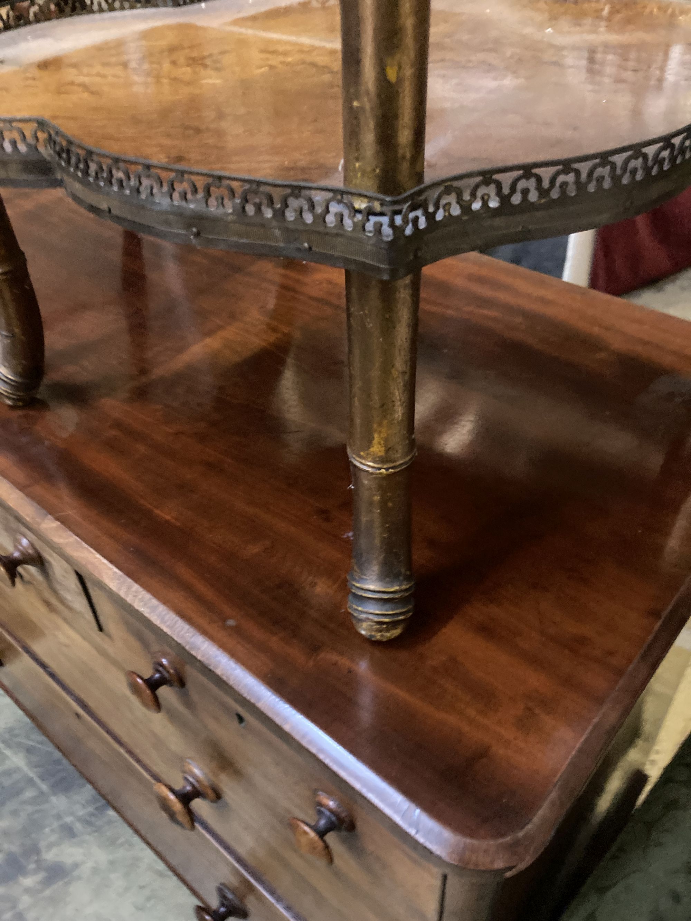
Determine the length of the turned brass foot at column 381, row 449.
203 millimeters
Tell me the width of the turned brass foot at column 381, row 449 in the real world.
36 millimeters
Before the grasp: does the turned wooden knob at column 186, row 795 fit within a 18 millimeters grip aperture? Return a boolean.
False
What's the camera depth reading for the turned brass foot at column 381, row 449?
656 millimeters
